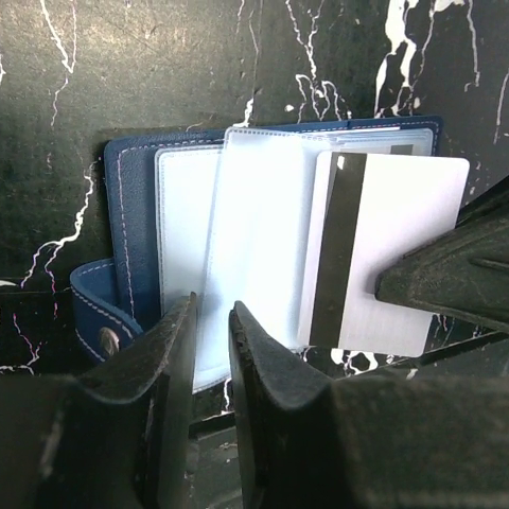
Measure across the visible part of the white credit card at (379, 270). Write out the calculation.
Actual size ≈ 8.3 cm
Edge pixels: (370, 351), (393, 155)
Size in pixels = √((393 - 370)² + (351 - 155)²) = 197 px
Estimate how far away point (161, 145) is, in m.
0.137
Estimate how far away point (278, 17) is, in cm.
14.6
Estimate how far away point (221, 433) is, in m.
0.203
